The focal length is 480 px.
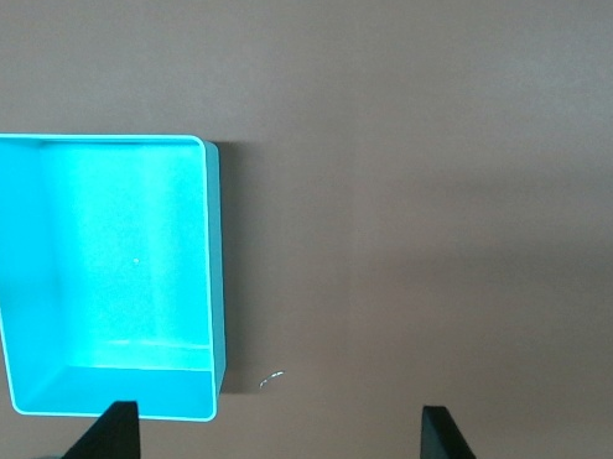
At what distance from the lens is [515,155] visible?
0.569 m

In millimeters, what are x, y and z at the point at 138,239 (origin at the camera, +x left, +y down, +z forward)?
(214, 13, 611)

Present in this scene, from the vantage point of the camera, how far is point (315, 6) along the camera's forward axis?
1.787ft

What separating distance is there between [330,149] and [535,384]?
0.414 meters

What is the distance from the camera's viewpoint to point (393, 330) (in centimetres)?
61.9

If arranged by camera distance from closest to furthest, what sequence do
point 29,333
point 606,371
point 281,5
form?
1. point 281,5
2. point 29,333
3. point 606,371

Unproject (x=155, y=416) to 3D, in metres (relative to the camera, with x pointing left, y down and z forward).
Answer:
(0.175, 0.216, 0.544)

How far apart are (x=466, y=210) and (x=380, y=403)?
0.282m

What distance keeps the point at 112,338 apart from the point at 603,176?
656 millimetres

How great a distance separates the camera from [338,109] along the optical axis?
56.6 cm

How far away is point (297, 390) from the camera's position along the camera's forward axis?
64.2 cm

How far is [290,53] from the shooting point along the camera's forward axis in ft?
1.825

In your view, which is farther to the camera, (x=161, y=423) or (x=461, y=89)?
(x=161, y=423)

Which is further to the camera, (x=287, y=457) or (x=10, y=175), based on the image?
(x=287, y=457)

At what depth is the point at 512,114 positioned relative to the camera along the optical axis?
1.836 ft

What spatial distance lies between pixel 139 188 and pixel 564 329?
57.0cm

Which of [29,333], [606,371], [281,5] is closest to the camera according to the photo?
[281,5]

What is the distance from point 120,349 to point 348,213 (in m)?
0.358

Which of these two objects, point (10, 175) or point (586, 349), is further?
point (586, 349)

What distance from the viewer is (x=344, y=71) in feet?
1.829

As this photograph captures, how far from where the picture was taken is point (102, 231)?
0.611m

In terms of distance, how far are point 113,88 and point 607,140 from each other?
1.915 feet

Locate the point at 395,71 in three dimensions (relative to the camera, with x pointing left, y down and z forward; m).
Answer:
(-0.102, -0.181, 0.555)
